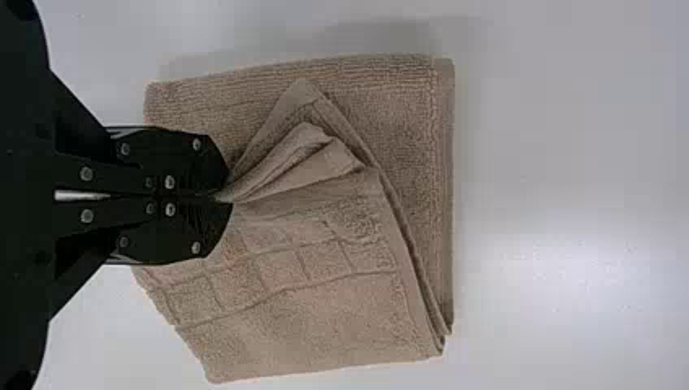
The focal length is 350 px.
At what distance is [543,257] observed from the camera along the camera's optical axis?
0.814ft

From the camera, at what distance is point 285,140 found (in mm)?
199

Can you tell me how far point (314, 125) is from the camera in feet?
0.66

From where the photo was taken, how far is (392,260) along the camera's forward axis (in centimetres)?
23.0

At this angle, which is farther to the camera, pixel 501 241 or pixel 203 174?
pixel 501 241

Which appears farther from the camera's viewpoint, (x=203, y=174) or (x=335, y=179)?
(x=335, y=179)

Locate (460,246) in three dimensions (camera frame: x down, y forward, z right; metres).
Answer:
(0.037, 0.248, 0.078)

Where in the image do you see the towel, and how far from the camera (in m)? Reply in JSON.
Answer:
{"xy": [325, 301], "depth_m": 0.244}

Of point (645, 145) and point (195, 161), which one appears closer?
point (195, 161)

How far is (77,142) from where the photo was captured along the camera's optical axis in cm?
11.5

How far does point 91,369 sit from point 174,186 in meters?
0.31

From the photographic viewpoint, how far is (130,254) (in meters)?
0.13

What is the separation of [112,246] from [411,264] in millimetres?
168

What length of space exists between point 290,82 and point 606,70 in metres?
0.17

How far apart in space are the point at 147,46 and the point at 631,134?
0.931 ft

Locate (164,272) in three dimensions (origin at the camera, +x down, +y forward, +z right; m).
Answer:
(0.049, 0.217, -0.115)

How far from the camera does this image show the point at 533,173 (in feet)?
0.72

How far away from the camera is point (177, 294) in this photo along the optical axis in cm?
23.5
